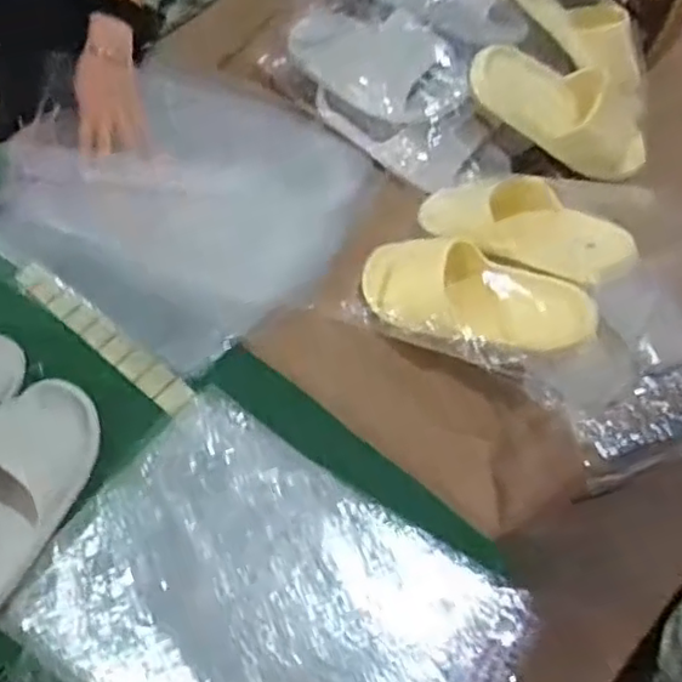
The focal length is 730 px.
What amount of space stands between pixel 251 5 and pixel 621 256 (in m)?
0.646

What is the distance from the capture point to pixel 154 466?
2.332 feet

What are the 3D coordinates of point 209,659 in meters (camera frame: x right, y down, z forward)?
(-0.118, 0.286, 0.625)

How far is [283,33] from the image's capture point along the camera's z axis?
998mm

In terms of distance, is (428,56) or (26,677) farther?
(428,56)

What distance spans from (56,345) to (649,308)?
2.073ft

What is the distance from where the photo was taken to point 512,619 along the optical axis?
65.4 cm

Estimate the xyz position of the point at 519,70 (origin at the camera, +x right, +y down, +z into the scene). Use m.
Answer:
(0.201, -0.306, 0.897)

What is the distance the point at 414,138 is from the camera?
2.919 ft

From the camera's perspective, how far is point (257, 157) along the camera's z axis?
94.6cm

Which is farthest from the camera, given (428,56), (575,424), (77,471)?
(428,56)

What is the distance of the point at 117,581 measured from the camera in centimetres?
64.5

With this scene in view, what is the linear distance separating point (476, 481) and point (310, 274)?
307 mm

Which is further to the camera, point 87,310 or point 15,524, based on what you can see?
point 87,310

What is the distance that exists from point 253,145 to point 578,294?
0.446 meters

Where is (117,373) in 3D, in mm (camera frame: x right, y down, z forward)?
(-244, 35, 772)

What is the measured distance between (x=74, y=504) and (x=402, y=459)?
358 millimetres

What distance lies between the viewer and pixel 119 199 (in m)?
0.873

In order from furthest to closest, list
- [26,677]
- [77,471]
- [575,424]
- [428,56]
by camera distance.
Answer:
[428,56] > [575,424] > [77,471] > [26,677]

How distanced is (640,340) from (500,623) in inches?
13.24

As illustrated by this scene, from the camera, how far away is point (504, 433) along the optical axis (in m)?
0.792

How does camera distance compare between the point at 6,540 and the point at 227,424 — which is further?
the point at 227,424

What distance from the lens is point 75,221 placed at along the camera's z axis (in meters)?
0.861
